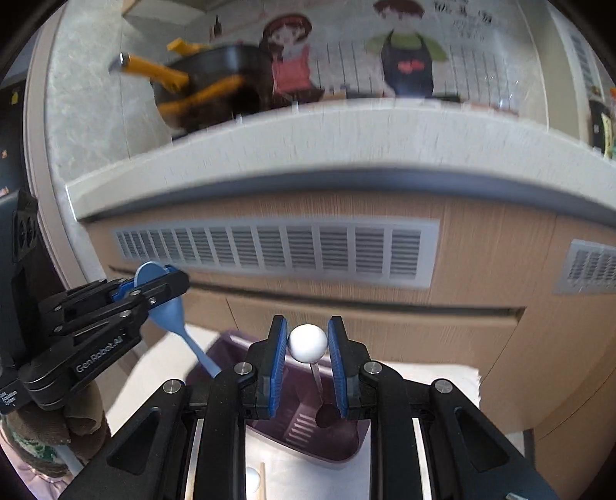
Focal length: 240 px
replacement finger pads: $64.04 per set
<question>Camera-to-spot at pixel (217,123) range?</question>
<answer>Approx. 43.5 cm</answer>
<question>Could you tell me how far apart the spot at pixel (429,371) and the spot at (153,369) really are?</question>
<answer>Approx. 45.9 cm</answer>
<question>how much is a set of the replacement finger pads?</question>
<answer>A set costs $64.04.</answer>
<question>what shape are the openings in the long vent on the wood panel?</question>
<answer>narrow horizontal slots</answer>
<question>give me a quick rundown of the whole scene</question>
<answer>Two robot grippers are working over a dark purple container on a white surface, in front of wood-look panels with metal vents. One gripper comes in from the left by a blue utensil, and the other is at the bottom centre. Above them is a pale countertop with a dark pan on it and a wall with cartoon figures behind.</answer>
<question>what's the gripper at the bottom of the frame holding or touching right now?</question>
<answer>It has the white rounded end of a utensil between its two blue-lined fingers.</answer>
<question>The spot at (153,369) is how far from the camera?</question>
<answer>Approx. 33.4 cm</answer>
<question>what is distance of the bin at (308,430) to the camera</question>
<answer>Approx. 24.2 cm</answer>
